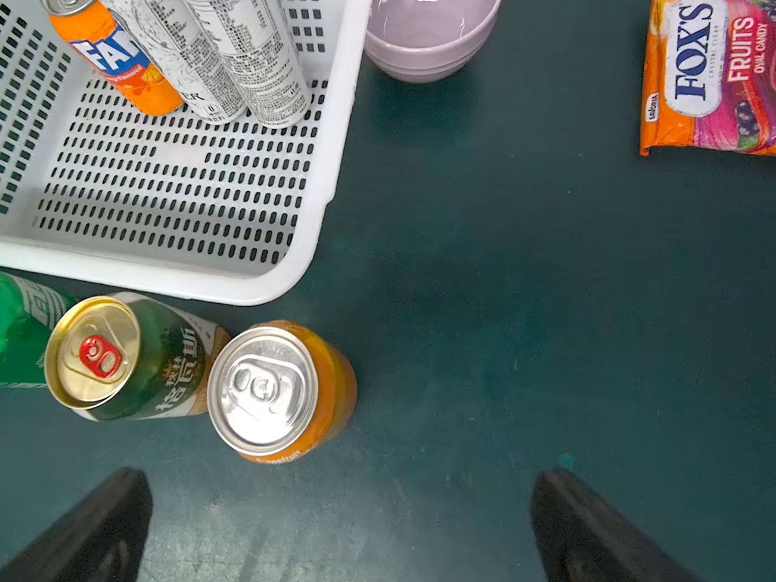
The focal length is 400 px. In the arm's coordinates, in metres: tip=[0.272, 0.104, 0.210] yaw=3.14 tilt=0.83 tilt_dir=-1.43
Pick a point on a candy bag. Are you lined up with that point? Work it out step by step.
Candy bag: pixel (764, 71)
Where the gripper would land, going straight down: (376, 449)
Error right in the picture: about 0.291 m
Error up in the picture: about 0.242 m
Picture right, in the arm's axes = (cos(yaw), sin(yaw)) = (cos(3.14), sin(3.14)) = (-1.000, 0.002)
Picture up, in the arm's axes = (-sin(yaw), cos(yaw)) = (-0.002, -1.000)
Move = error right * picture right + error up * picture up = 0.291 * (-1.000, 0.002) + 0.242 * (-0.002, -1.000) = (-0.291, -0.241) m
New position = tip + move = (0.272, 0.104) + (-0.291, -0.241) = (-0.019, -0.137) m
Distance to move = sqrt((-0.291)^2 + (-0.241)^2) = 0.378 m
Lined up (within 0.02 m)? 0.378 >= 0.02, so no
